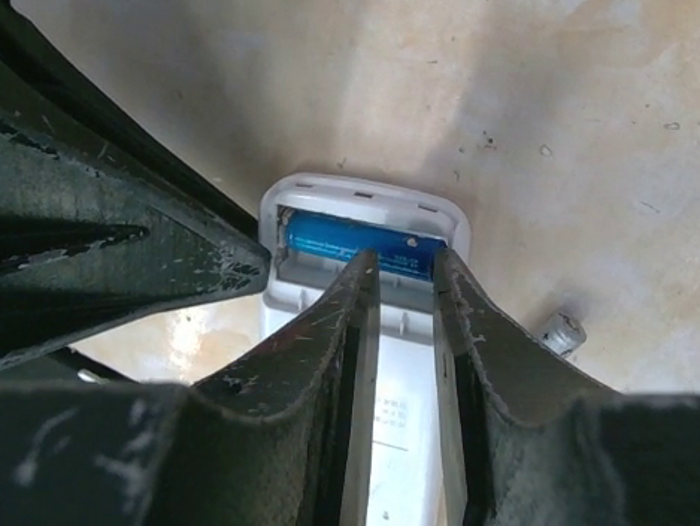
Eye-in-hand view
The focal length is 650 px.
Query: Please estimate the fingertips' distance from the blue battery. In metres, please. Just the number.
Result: 0.026
